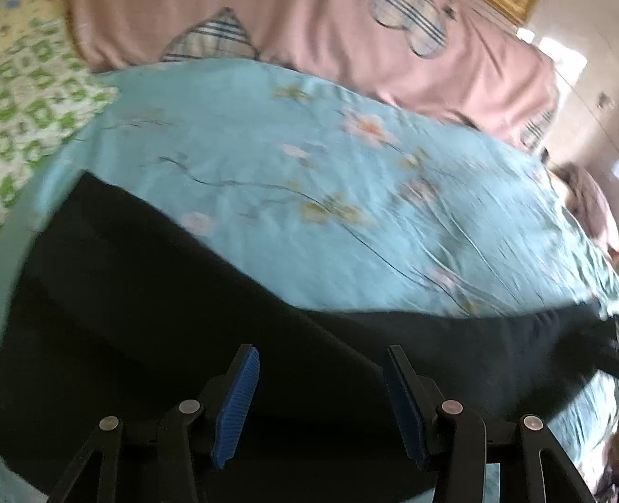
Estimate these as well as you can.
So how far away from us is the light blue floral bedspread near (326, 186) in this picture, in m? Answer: 0.349
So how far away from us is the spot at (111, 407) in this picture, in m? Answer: 0.130
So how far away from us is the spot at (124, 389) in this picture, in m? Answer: 0.139
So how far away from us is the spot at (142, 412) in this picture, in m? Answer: 0.136
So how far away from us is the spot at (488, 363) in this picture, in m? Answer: 0.226
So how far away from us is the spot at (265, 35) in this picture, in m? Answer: 0.405
